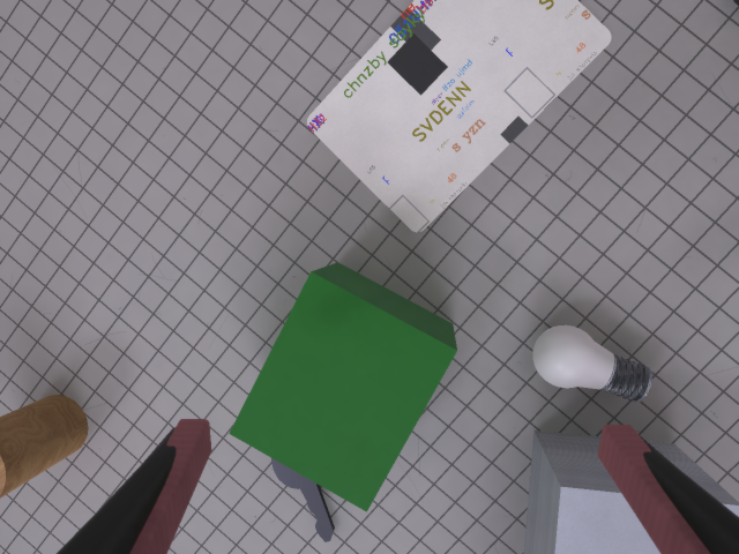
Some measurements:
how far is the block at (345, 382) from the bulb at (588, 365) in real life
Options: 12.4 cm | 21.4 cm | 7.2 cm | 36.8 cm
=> 7.2 cm
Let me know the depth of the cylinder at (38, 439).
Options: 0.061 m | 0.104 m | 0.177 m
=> 0.177 m
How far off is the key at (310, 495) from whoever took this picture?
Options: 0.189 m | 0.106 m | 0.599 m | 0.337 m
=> 0.189 m
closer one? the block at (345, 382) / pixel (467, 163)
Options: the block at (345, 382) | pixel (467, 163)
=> the block at (345, 382)
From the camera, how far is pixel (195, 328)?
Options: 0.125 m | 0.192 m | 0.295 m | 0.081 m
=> 0.192 m
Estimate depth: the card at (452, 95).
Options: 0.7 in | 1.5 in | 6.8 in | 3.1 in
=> 6.8 in
